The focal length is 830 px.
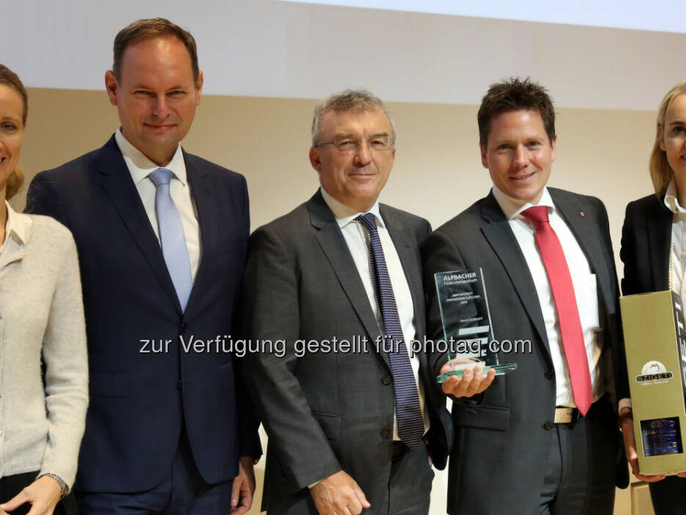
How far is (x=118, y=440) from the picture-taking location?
1.89m

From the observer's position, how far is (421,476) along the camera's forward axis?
206cm

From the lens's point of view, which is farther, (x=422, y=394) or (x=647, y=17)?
(x=647, y=17)

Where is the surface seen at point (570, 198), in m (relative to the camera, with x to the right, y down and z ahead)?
(0.62, -0.16, 2.27)

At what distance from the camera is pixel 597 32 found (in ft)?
11.5

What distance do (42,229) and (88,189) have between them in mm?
206

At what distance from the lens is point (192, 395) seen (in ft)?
6.43

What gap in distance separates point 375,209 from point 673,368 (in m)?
0.82

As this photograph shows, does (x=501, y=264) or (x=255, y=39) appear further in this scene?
(x=255, y=39)

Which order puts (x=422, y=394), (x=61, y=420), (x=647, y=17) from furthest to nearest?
(x=647, y=17) > (x=422, y=394) > (x=61, y=420)

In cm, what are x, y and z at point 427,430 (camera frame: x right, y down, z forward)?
(22, 45, 215)

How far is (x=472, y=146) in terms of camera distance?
11.0 feet

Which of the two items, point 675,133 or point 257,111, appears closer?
point 675,133

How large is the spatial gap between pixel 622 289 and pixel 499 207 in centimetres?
47

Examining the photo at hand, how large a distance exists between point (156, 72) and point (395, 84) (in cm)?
135

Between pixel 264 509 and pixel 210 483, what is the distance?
174 millimetres

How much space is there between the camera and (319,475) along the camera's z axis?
1.90 meters

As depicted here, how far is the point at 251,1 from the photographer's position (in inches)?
111

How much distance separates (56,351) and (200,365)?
34cm

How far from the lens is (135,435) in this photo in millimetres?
1899

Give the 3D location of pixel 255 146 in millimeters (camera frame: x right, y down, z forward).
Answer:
(-308, -390, 2971)

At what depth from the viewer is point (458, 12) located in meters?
3.15

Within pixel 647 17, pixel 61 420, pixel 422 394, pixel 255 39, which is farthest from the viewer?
pixel 647 17
